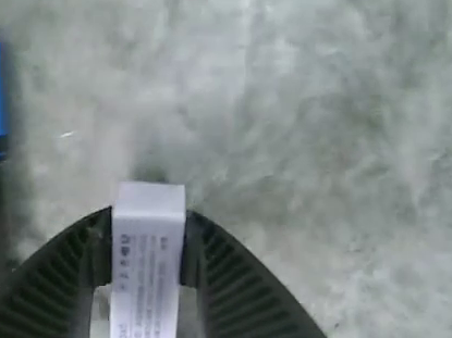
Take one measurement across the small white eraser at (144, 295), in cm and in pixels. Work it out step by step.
Real size ~ 1.6 cm
Endpoints: (111, 294), (177, 296)
Size in the image = sqrt((177 - 111)**2 + (296 - 294)**2) = 66 px
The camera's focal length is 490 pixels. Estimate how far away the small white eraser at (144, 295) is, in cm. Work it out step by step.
Distance from the camera = focal length * real size / size in the image = 490 * 1.6 / 66 = 11.9 cm
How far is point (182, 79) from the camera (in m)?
0.122
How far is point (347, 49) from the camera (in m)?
0.119
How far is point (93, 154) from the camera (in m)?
0.129
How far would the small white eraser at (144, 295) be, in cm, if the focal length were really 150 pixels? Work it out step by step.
Distance from the camera = focal length * real size / size in the image = 150 * 1.6 / 66 = 3.6 cm
